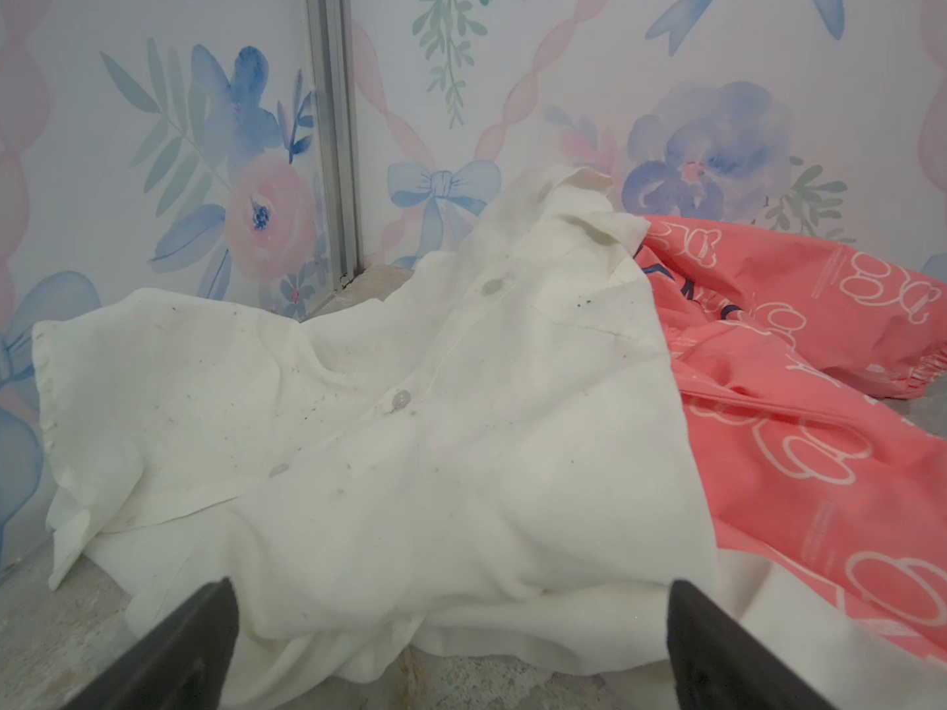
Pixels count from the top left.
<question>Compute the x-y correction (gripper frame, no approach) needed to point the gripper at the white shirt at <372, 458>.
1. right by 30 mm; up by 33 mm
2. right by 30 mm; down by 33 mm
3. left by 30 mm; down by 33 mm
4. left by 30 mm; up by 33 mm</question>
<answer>3.</answer>
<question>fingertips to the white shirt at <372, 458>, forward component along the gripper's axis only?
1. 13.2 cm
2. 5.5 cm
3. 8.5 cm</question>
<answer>3.</answer>
